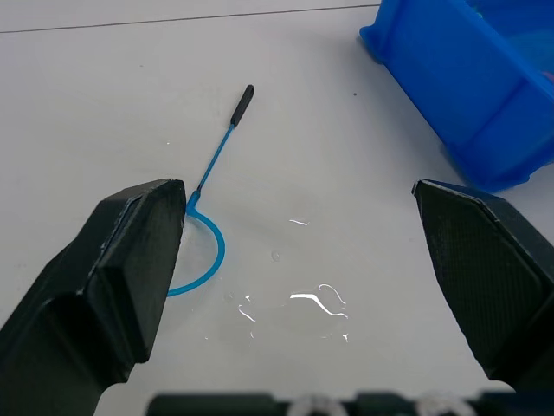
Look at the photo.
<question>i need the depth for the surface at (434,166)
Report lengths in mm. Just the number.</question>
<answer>253</answer>
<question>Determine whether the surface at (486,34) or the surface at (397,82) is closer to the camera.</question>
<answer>surface at (486,34)</answer>
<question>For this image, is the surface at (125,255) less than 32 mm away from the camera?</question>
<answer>no</answer>
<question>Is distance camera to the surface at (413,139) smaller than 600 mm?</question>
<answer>yes</answer>
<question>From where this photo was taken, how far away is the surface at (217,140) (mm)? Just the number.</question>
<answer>234</answer>
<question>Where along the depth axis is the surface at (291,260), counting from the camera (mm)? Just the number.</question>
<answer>195</answer>
